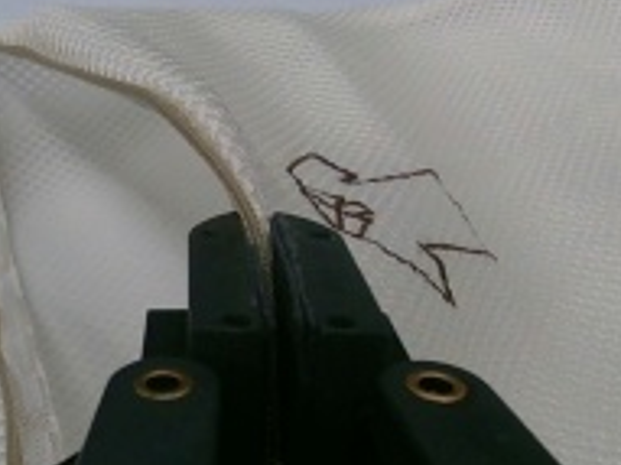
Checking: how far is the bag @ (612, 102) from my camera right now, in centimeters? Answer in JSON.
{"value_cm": 28.6}

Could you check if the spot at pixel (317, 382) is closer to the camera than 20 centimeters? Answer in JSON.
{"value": true}

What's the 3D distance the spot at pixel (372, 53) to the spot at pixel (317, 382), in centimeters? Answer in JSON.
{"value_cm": 24.1}

